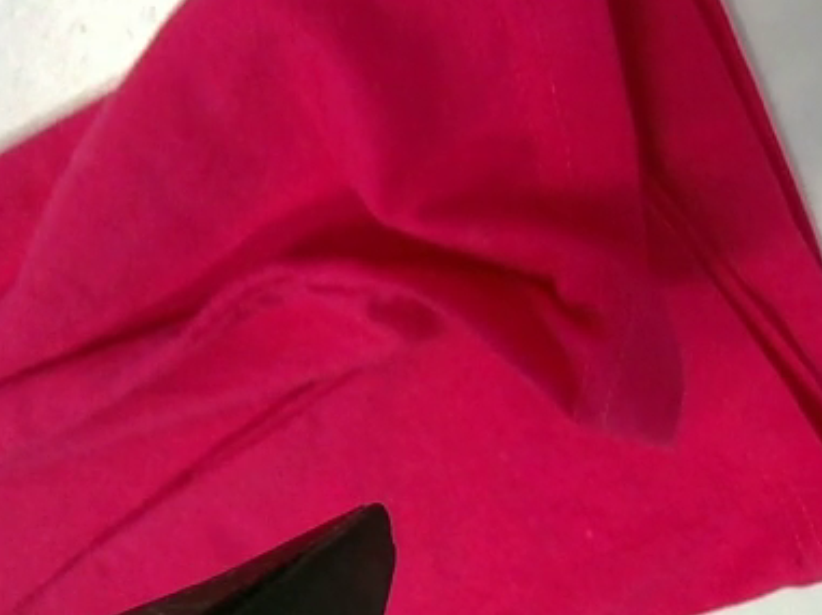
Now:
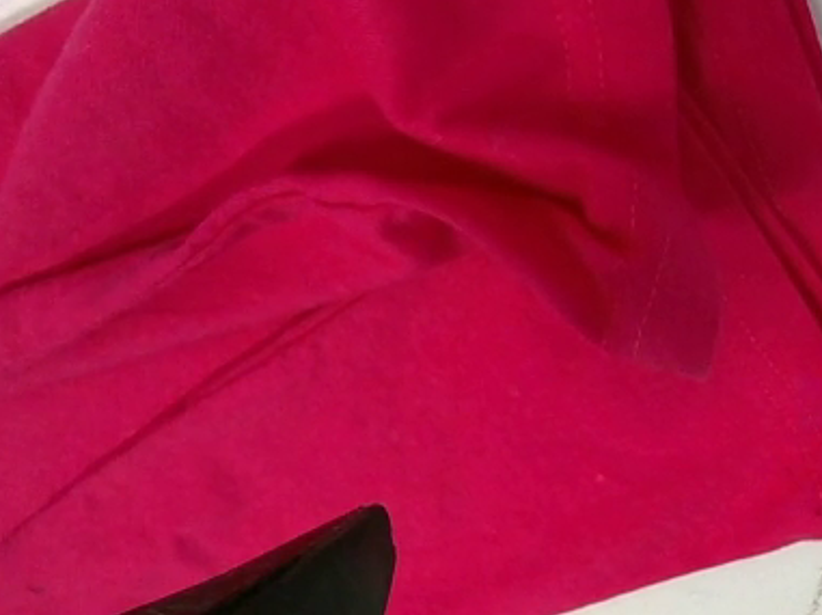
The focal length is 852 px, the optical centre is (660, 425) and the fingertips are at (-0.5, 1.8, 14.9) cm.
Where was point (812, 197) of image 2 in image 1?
[772, 267]
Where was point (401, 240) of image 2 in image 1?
[387, 319]
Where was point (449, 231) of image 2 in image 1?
[430, 312]
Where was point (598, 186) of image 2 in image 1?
[569, 267]
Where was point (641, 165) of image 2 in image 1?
[613, 246]
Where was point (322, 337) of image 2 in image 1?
[318, 410]
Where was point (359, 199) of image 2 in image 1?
[346, 283]
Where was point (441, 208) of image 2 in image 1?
[422, 290]
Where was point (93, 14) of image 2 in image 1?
[99, 127]
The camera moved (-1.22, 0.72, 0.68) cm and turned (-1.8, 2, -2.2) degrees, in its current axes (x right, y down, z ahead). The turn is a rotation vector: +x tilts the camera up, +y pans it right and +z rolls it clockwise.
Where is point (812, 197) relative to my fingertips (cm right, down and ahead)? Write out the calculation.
In image 1: (772, 267)
Lens distortion: small
With the camera's turn undone = (772, 267) rotated by (1.8, -2, 2.2) degrees = (749, 244)
Parallax in x = 749 - 812 = -63 px
Pixels from centre = 749 - 660 = 89 px
Depth = (focal length * move right - pixels from centre * move ahead) / parallax = (852 * (-1.22) - 89 * 0.68) / (-63) = (-1039.44 - 60.52) / (-63) = -1099.96 / (-63) = 17.5 cm
Right of the camera = (x - centre x) * depth / focal length = (812 - 660) * 17.5 / 852 = 3.1 cm
Down from the camera = (y - centre y) * depth / focal length = (197 - 425) * 17.5 / 852 = -4.7 cm
From the fingertips = (right, down, depth) - fingertips = (3.1, -4.7, 17.5) - (-0.5, 1.8, 14.9) = (3.6, -6.5, 2.6) cm
Between the fingers? no
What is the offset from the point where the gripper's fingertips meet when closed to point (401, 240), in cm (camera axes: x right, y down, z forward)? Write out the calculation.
In image 1: (387, 319)
Lens distortion: small
With the camera's turn undone = (387, 319) rotated by (1.8, -2, 2.2) degrees = (357, 279)
Parallax in x = 357 - 401 = -44 px
Pixels from centre = 357 - 660 = -303 px
Depth = (focal length * move right - pixels from centre * move ahead) / parallax = (852 * (-1.22) - (-303) * 0.68) / (-44) = (-1039.44 - (-206.04)) / (-44) = -833.4 / (-44) = 18.9 cm
Right of the camera = (x - centre x) * depth / focal length = (401 - 660) * 18.9 / 852 = -5.7 cm
Down from the camera = (y - centre y) * depth / focal length = (240 - 425) * 18.9 / 852 = -4.1 cm
From the fingertips = (right, down, depth) - fingertips = (-5.7, -4.1, 18.9) - (-0.5, 1.8, 14.9) = (-5.2, -5.9, 4.0) cm
Between the fingers? no
